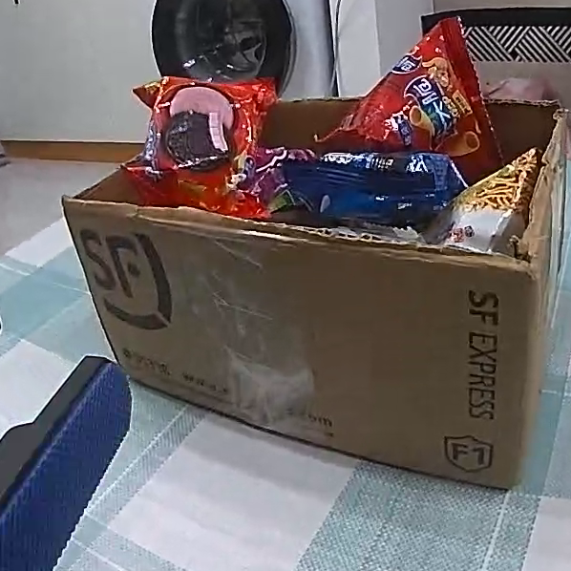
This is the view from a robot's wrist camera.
Tell me how long the blue snack pack at <393, 190> is, end to end.
Answer: It's about 8.0 centimeters long.
The cardboard box at <393, 353> from the blue snack pack at <393, 190>, distance?
Answer: ~7.2 centimeters
Measured side to side, is the blue snack pack at <393, 190> larger than 6 centimeters? Reply YES or NO.
Answer: NO.
In terms of distance to the camera, which is greater: the cardboard box at <393, 353> or the red snack pack at <426, 104>?
Answer: The red snack pack, it's more distant.
In this picture, how far from the camera is the blue snack pack at <393, 190>?
Answer: Roughly 24.6 centimeters.
